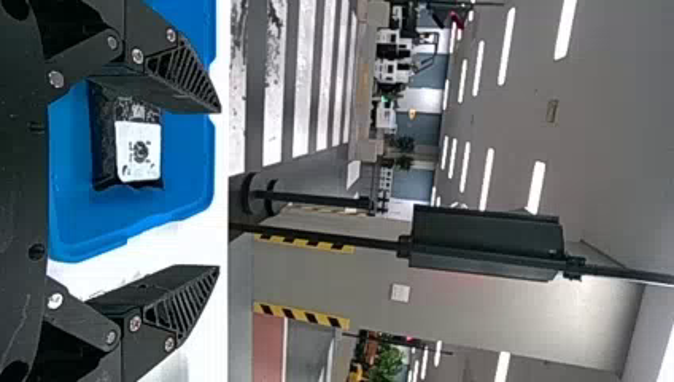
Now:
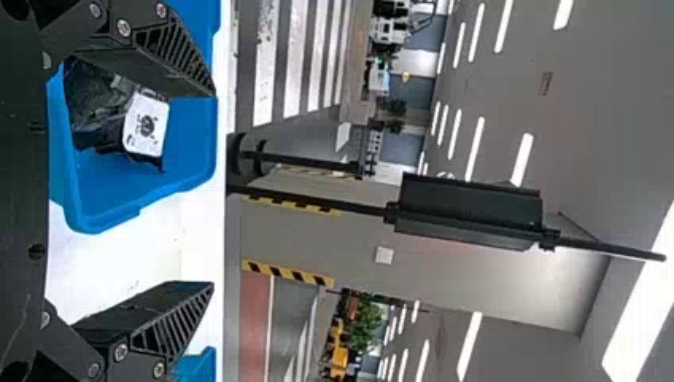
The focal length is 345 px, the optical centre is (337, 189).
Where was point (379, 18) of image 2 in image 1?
[382, 60]
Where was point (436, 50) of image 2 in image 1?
[440, 87]
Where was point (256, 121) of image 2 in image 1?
[266, 161]
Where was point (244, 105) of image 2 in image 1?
[253, 146]
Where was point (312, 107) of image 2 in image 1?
[321, 146]
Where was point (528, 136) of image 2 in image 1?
[540, 163]
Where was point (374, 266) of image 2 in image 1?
[390, 304]
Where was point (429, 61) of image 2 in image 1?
[435, 98]
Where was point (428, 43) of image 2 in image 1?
[432, 81]
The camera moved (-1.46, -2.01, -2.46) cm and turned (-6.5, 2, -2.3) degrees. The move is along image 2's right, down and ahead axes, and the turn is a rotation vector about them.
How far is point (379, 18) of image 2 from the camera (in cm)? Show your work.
Match in image 1: (382, 60)
Lens distortion: small
Corrected for the turn = (382, 60) rotated by (6.5, -2, 2.3) degrees = (378, 16)
Disparity in y = 16 - 18 = -2 px, too small to triangulate
Depth ~ 884.9 cm
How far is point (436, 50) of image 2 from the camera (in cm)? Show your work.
Match in image 1: (440, 87)
Lens distortion: small
Corrected for the turn = (440, 87) rotated by (6.5, -2, 2.3) degrees = (436, 48)
Disparity in y = 48 - 50 = -2 px, too small to triangulate
Depth ~ 1219.3 cm
